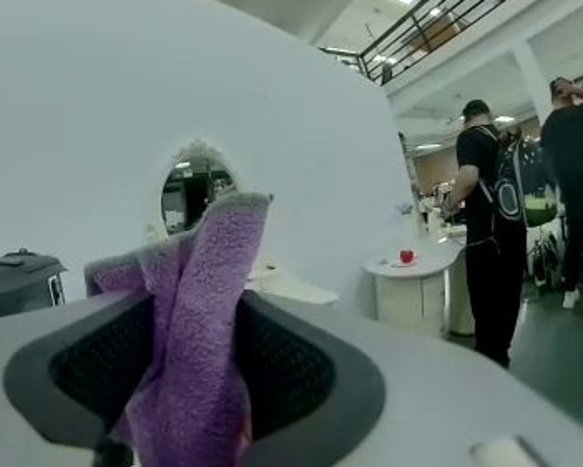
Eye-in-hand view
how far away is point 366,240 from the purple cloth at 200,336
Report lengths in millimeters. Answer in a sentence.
The estimated distance from point 366,240 to the purple cloth at 200,336 is 1922 millimeters.
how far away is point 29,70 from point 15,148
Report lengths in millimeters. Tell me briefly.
The estimated distance from point 29,70 to point 15,148 is 531 millimeters.
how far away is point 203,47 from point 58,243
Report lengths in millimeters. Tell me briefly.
The estimated distance from point 203,47 to point 58,243 is 1531 millimeters.
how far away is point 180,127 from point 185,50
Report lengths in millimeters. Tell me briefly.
The estimated distance from point 180,127 to point 185,50 is 573 millimeters.
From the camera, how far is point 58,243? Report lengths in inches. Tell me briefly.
Point 58,243 appears at a camera distance of 36.2 inches.
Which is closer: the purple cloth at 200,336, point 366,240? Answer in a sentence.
In this photo, of the purple cloth at 200,336 and point 366,240, the one closer to the camera is the purple cloth at 200,336.
